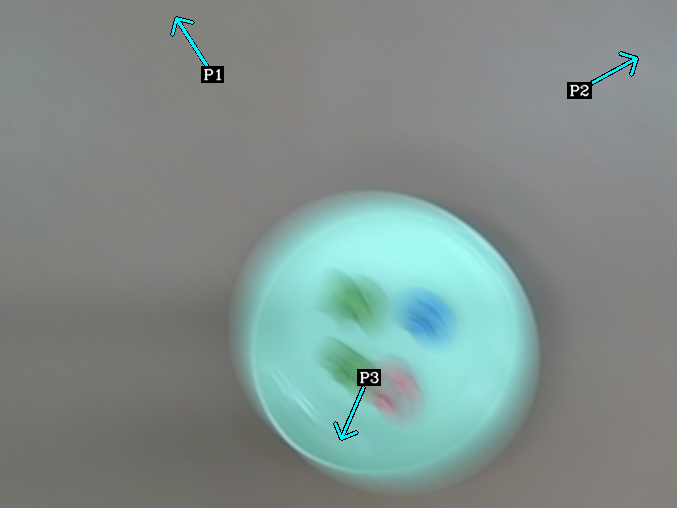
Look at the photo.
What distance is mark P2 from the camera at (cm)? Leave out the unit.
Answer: 55.6
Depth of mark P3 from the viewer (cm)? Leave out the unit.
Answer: 61.0
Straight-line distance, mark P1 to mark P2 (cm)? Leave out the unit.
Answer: 31.4
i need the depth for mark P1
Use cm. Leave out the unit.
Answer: 61.7
